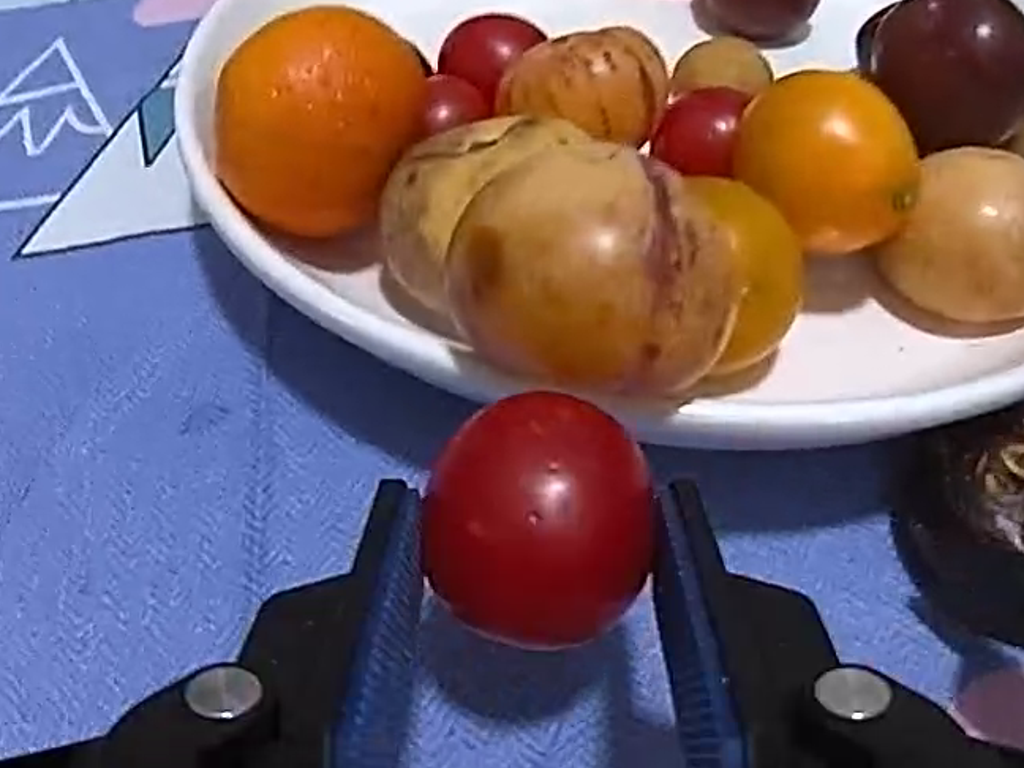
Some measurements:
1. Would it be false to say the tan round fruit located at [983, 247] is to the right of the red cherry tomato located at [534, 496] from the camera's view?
no
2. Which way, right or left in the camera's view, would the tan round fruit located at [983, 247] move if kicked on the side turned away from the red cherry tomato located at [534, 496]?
left
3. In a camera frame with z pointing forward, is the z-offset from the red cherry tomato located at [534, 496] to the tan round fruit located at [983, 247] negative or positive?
positive
